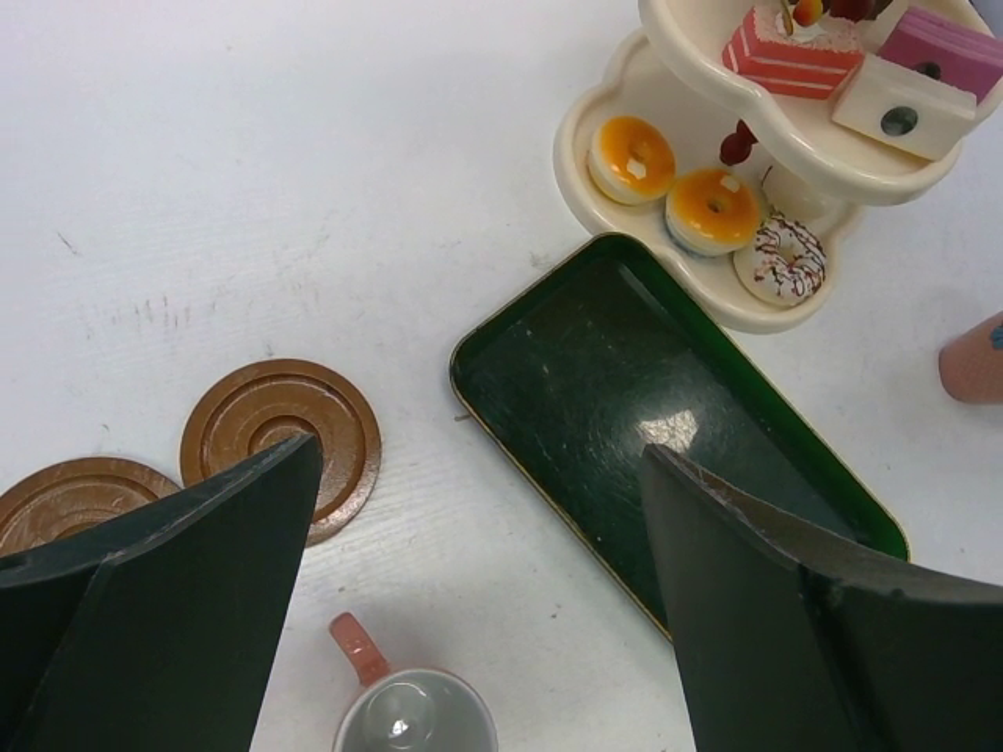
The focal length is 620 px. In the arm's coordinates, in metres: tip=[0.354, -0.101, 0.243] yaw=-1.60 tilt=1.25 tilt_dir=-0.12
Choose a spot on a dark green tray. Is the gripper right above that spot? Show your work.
Dark green tray: pixel (601, 364)
Spot straight below the gripper: (392, 543)
Offset right in the picture ≈ 0.132 m
Offset up in the picture ≈ 0.123 m
Picture right, in the arm's axes = (cos(yaw), sin(yaw)) = (cos(-1.60), sin(-1.60)) = (-0.029, -1.000)
Picture up, in the arm's axes = (-sin(yaw), cos(yaw)) = (1.000, -0.029)
Move = offset right · picture right + offset up · picture up = 0.132 · (-0.029, -1.000) + 0.123 · (1.000, -0.029) = (0.119, -0.136) m
New position = tip + move = (0.354, -0.101) + (0.119, -0.136) = (0.473, -0.237) m
Length of the move = √(0.119² + (-0.136)²) = 0.181 m
Lined up (within 0.02 m)? 0.181 ≥ 0.02, so no
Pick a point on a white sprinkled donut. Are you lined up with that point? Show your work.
White sprinkled donut: pixel (781, 267)
Spot straight below the gripper: (392, 543)
Offset right in the picture ≈ 0.262 m
Offset up in the picture ≈ 0.200 m
Picture right, in the arm's axes = (cos(yaw), sin(yaw)) = (cos(-1.60), sin(-1.60)) = (-0.029, -1.000)
Picture up, in the arm's axes = (-sin(yaw), cos(yaw)) = (1.000, -0.029)
Move = offset right · picture right + offset up · picture up = 0.262 · (-0.029, -1.000) + 0.200 · (1.000, -0.029) = (0.192, -0.268) m
New position = tip + move = (0.354, -0.101) + (0.192, -0.268) = (0.546, -0.369) m
Length of the move = √(0.192² + (-0.268)²) = 0.330 m
Lined up (within 0.02 m)? 0.330 ≥ 0.02, so no
